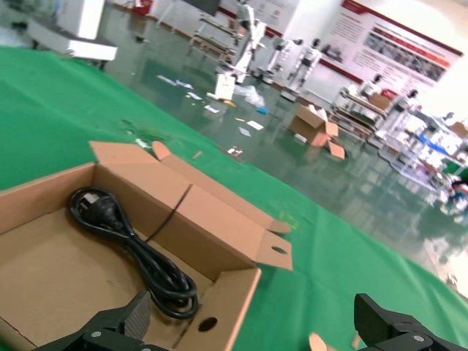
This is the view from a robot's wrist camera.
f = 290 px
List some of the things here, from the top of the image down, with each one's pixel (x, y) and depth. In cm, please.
white poster board: [361, 42], 583.4 cm
metal cart: [204, 42], 585.0 cm
clear plastic bag: [250, 93], 458.4 cm
metal cart: [355, 115], 576.2 cm
open cardboard box: [312, 124], 386.4 cm
open cardboard box: [201, 180], 52.9 cm
black power cable: [97, 210], 30.8 cm
open cardboard box: [55, 275], 26.7 cm

